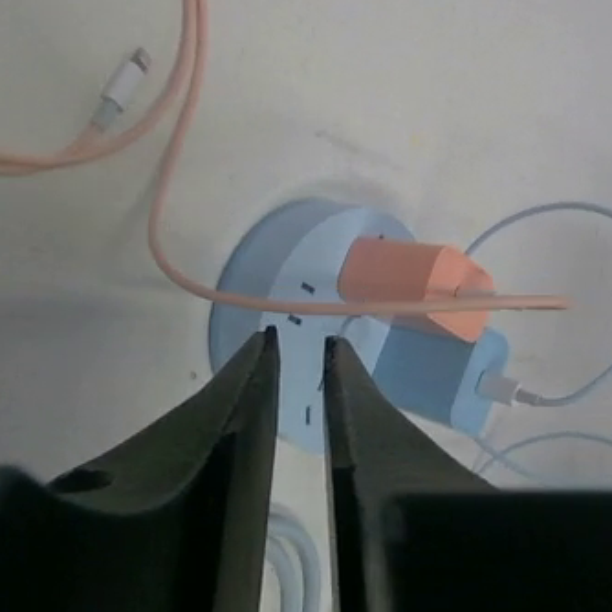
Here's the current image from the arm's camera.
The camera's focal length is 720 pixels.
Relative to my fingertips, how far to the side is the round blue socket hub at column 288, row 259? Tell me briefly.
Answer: Looks like 1.0cm left.
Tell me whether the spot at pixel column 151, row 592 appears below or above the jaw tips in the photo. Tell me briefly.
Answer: In the photo, the spot at pixel column 151, row 592 is below the jaw tips.
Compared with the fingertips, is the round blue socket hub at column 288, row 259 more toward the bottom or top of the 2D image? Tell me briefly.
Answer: The round blue socket hub at column 288, row 259 is closer to the top edge than the fingertips.
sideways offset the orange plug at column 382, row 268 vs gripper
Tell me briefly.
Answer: Approximately 2.4cm right.
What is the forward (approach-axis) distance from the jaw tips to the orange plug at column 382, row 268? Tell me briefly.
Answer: About 8.7cm along the axis.
